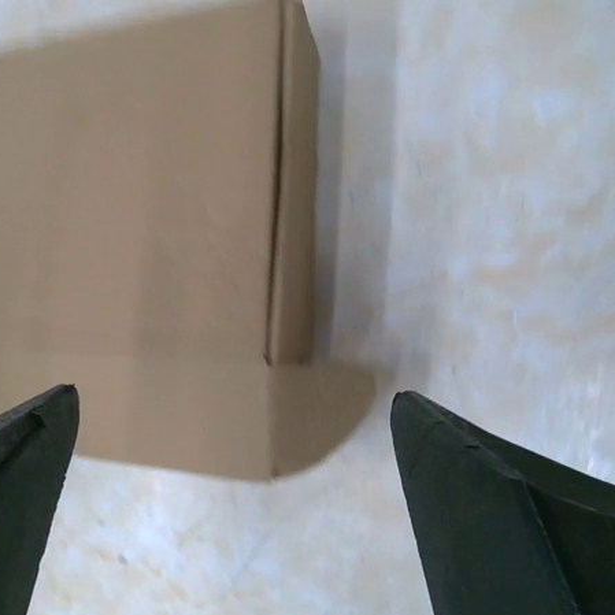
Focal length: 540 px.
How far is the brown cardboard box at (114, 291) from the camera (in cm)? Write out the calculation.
Real span ≈ 23.7 cm
Edge pixels: (71, 37), (144, 464)
Span in pixels = sqrt((144 - 71)^2 + (464 - 37)^2) = 433 px
Depth = focal length * real span / span in pixels = 540 * 23.7 / 433 = 29.6 cm
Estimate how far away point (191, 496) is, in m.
0.331
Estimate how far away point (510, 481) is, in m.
0.085
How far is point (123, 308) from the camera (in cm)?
27.8
